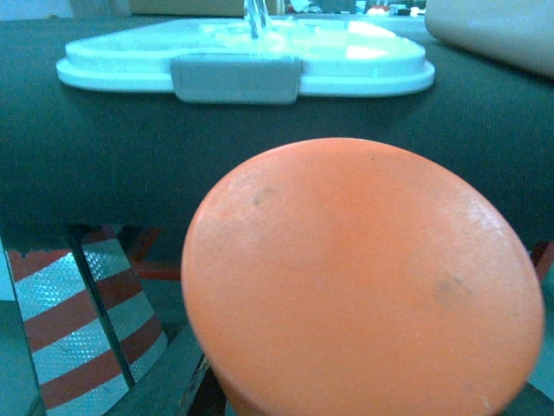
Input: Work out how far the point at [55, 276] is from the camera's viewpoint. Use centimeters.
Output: 53
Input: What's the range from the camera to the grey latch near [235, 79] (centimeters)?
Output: 17
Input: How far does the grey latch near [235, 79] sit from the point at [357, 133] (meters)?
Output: 0.07
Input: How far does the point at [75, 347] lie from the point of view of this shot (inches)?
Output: 23
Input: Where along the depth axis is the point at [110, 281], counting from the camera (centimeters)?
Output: 59
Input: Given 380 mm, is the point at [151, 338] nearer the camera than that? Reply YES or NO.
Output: NO
